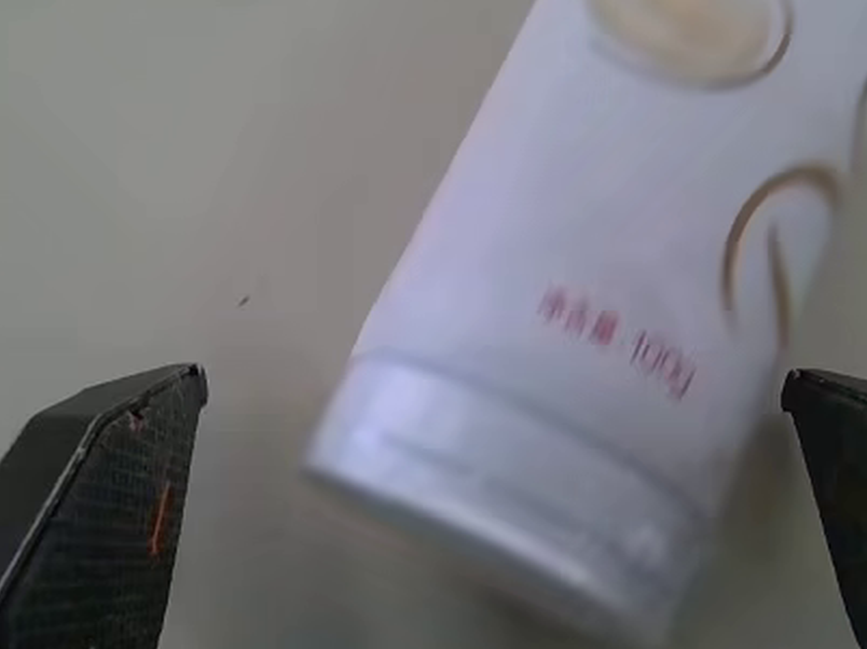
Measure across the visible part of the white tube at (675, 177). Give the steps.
Physical size ≈ 4.4 cm
Edges: (488, 92), (824, 245)
Size in pixels = sqrt((824 - 488)^2 + (245 - 92)^2) = 369 px
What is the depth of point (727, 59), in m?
0.096
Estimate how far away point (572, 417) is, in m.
0.084
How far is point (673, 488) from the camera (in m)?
0.085
